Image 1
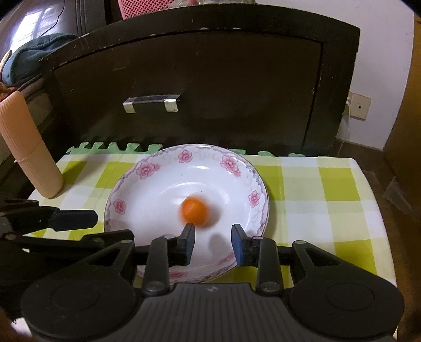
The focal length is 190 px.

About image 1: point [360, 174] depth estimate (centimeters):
23
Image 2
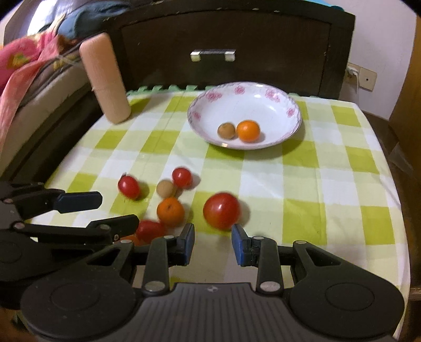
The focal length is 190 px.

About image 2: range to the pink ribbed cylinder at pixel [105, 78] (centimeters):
28
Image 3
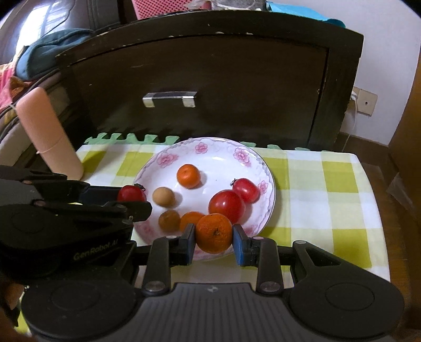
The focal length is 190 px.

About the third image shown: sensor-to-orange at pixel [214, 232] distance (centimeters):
14
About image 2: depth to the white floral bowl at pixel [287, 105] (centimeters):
30
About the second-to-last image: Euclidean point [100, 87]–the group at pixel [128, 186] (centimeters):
21
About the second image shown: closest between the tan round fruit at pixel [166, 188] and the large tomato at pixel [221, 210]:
large tomato
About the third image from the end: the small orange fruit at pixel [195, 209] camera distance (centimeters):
20
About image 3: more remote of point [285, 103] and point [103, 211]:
point [285, 103]
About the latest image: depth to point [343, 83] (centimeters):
20
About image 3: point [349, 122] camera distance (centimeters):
58
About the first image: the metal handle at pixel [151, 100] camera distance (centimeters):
25
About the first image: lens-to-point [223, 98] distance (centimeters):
25
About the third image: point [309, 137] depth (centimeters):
28
